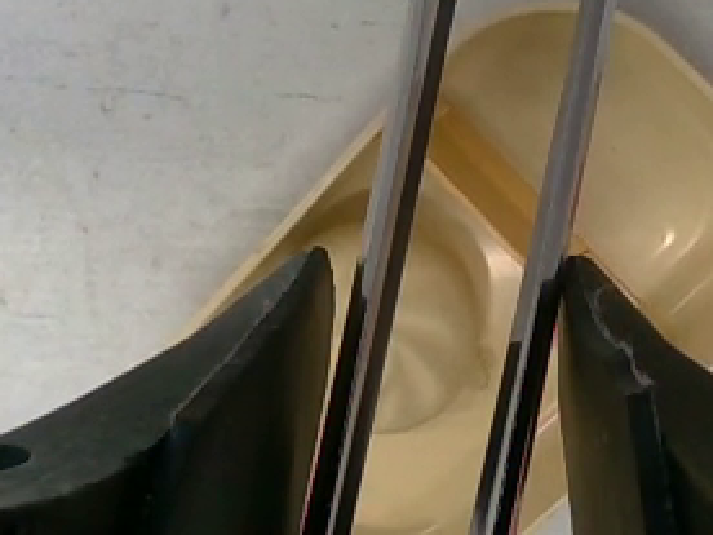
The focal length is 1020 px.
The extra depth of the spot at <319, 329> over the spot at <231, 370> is 3.5 cm.
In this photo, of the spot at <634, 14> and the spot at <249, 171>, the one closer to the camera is the spot at <634, 14>.
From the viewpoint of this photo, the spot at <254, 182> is 30.2 cm away.
